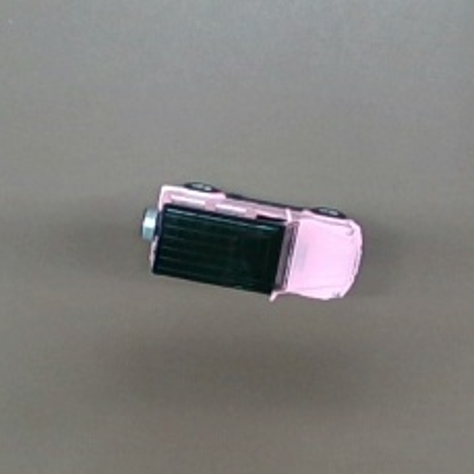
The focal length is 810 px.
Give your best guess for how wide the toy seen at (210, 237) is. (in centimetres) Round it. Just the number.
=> 5
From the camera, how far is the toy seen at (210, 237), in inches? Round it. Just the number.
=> 18
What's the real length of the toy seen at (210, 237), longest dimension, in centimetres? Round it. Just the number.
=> 13
